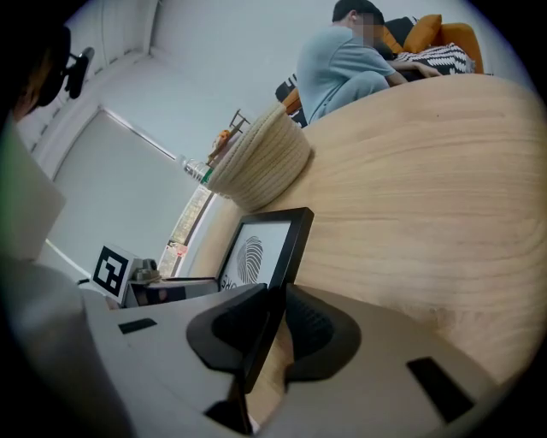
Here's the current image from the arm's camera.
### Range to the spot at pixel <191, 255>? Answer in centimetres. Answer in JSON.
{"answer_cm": 139.5}

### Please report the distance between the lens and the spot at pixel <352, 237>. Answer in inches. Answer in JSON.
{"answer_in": 3.7}

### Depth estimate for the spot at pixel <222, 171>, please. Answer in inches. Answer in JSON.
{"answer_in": 6.6}

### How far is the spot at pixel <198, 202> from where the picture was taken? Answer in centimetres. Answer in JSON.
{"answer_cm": 174.0}

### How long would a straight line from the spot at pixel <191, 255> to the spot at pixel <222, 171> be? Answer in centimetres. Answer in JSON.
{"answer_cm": 163.5}

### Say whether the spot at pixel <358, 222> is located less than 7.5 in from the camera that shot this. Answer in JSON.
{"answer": true}

